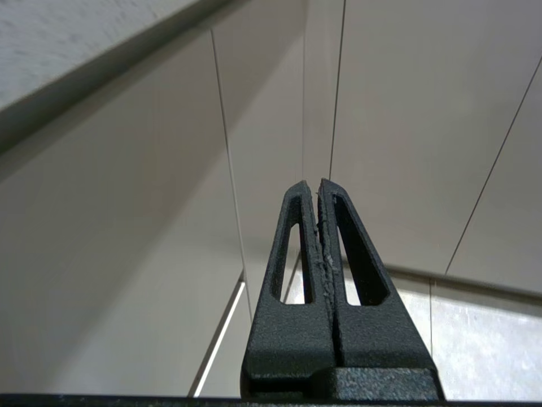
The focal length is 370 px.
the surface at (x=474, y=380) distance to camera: 82 cm
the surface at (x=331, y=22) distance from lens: 61 cm
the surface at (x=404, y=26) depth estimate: 59 cm
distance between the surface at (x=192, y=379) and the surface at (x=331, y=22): 57 cm
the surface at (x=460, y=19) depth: 56 cm
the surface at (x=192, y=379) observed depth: 41 cm
